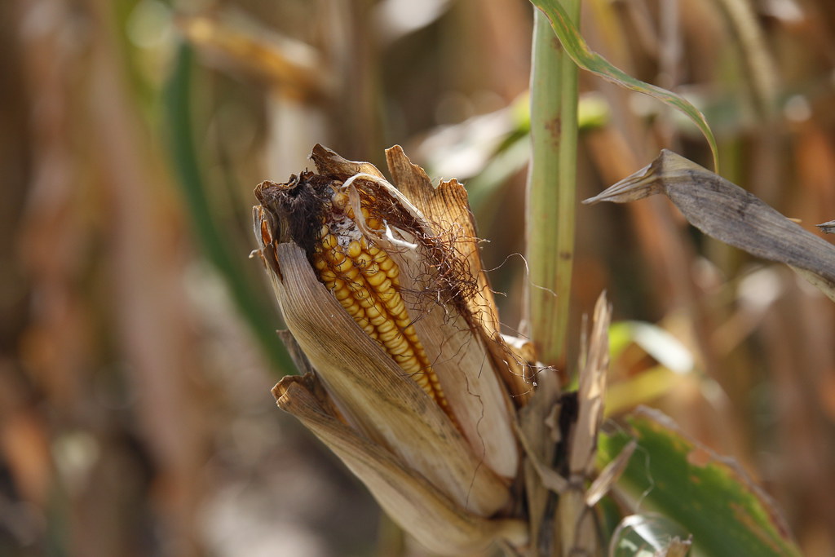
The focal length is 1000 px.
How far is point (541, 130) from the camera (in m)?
0.460
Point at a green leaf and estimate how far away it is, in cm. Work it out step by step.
Position in the image: (206, 214)
Edge pixels: (178, 50), (279, 374)
Size in pixels = sqrt((279 - 178)**2 + (374 - 50)**2) = 339 px
True size ~ 26.6 cm
Distance = focal length * true size / size in pixels = 1000 * 26.6 / 339 = 78.5 cm
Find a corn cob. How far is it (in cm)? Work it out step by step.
Position in the image: (372, 289)
Edge pixels: (332, 196), (453, 422)
Size in pixels = sqrt((453 - 332)**2 + (422 - 196)**2) = 256 px
True size ~ 11.3 cm
Distance = focal length * true size / size in pixels = 1000 * 11.3 / 256 = 44.1 cm
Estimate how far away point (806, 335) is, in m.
0.788
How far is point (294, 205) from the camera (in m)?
0.428
